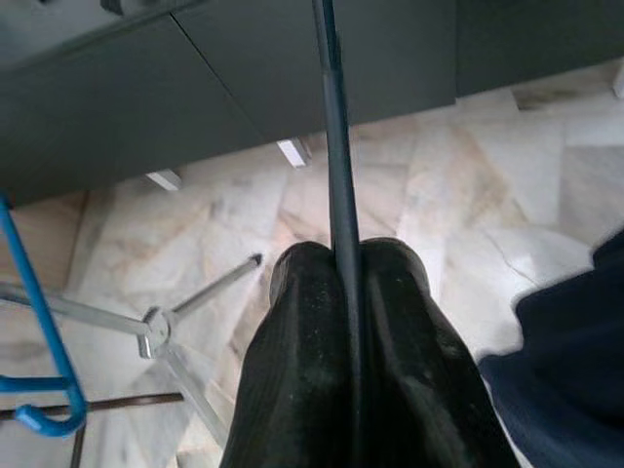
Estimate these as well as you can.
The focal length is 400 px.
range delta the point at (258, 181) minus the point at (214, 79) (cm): 43
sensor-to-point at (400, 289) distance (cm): 7
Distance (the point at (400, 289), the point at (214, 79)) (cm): 66
